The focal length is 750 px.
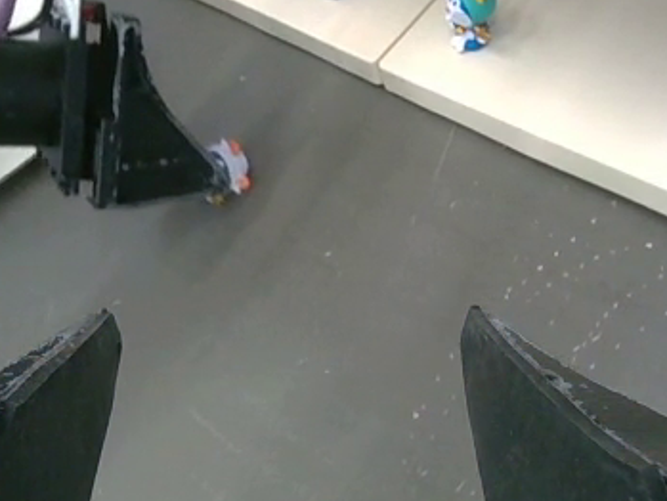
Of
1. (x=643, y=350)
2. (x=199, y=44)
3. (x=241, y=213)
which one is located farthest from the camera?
(x=199, y=44)

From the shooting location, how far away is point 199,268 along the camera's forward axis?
471 millimetres

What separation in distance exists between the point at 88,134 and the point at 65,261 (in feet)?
0.506

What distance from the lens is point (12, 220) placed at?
0.542 meters

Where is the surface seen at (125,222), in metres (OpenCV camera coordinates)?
(-0.143, -0.019, 0.509)

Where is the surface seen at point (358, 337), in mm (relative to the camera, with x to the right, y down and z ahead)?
(13, 48, 417)

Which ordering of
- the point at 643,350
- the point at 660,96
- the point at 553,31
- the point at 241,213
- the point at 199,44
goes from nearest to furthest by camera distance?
1. the point at 643,350
2. the point at 660,96
3. the point at 553,31
4. the point at 241,213
5. the point at 199,44

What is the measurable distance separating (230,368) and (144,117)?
14.9cm

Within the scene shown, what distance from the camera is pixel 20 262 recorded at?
0.521 m

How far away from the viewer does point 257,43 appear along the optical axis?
1.810 feet

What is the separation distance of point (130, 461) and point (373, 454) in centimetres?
14.2

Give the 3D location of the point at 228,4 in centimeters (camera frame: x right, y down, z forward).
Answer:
(-7.9, -18.5, 55.5)

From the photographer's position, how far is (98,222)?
0.516 m

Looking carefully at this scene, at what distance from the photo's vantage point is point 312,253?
0.452 metres

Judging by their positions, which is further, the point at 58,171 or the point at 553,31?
the point at 553,31

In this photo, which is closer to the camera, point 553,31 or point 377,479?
point 377,479

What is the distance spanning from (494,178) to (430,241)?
0.053 meters

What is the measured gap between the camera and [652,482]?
0.239ft

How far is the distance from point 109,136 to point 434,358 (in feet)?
0.669

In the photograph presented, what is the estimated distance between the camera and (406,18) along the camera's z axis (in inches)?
19.07

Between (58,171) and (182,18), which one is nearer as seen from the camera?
(58,171)

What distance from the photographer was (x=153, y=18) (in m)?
0.604

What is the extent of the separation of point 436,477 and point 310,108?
0.257 meters
